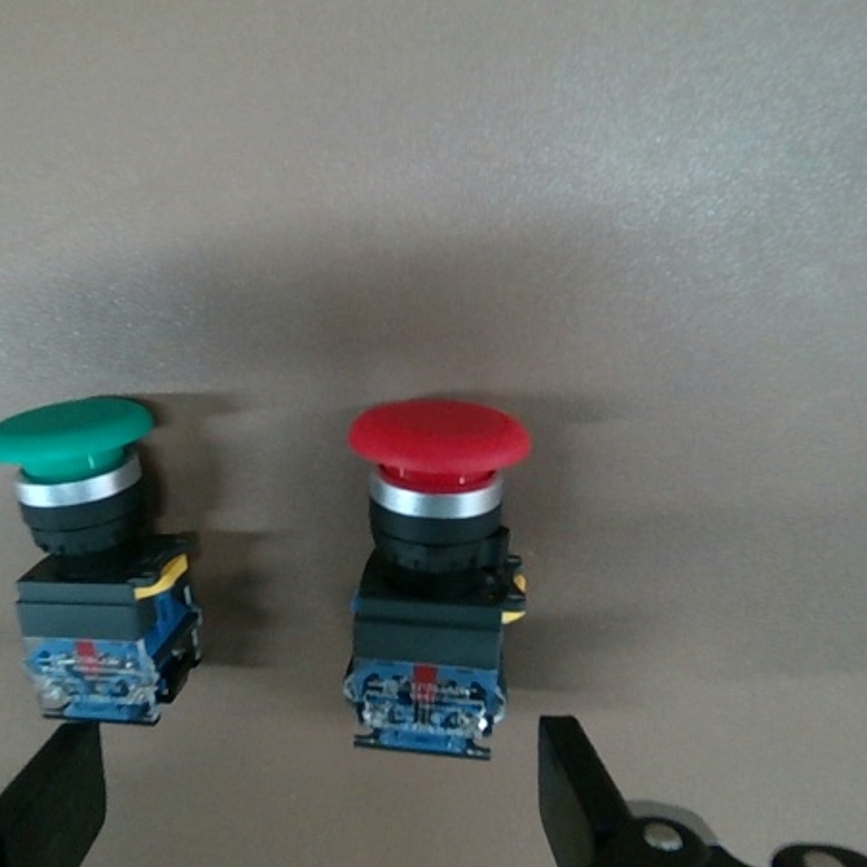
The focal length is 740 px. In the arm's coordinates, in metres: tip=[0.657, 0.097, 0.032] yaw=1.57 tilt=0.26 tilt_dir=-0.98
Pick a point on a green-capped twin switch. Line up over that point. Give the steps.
Green-capped twin switch: at (87, 573)
Spot straight below the gripper: (335, 700)
Gap right in the image ~ -0.063 m
Gap up in the image ~ 0.028 m
Image right, in the arm's axes = (cos(yaw), sin(yaw)) = (cos(1.57), sin(1.57)) = (0.001, 1.000)
Image up, in the arm's axes = (-sin(yaw), cos(yaw)) = (-1.000, 0.001)
Move = gap right * image right + gap up * image up = -0.063 * (0.001, 1.000) + 0.028 * (-1.000, 0.001) = (-0.028, -0.063) m
Goal = tip + move = (0.657, 0.097) + (-0.028, -0.063) = (0.629, 0.034) m
Length of the move = sqrt((-0.028)**2 + (-0.063)**2) = 0.069 m
Lined up already (within 0.02 m)? 0.069 >= 0.02, so no
